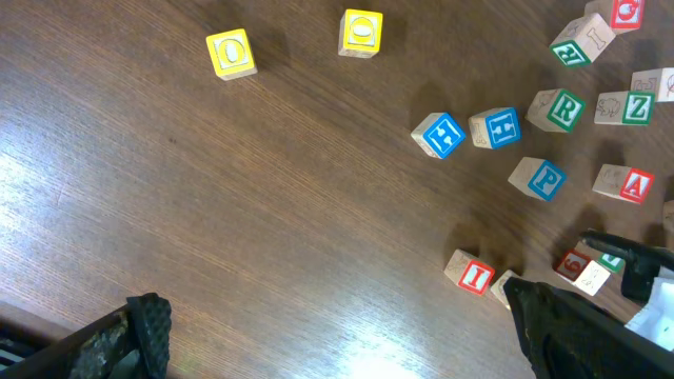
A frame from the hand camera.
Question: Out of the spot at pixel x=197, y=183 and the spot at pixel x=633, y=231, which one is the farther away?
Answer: spot at pixel x=633, y=231

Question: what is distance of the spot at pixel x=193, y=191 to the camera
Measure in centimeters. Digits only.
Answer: 31

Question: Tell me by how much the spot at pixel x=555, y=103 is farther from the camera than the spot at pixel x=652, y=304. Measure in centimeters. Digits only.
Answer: 7

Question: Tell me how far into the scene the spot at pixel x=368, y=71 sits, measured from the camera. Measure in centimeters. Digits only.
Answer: 31

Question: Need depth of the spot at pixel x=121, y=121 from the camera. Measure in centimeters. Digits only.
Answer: 29

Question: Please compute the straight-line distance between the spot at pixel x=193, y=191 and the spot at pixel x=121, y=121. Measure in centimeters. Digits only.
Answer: 8

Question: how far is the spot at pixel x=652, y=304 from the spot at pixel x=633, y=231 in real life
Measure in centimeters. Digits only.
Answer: 19

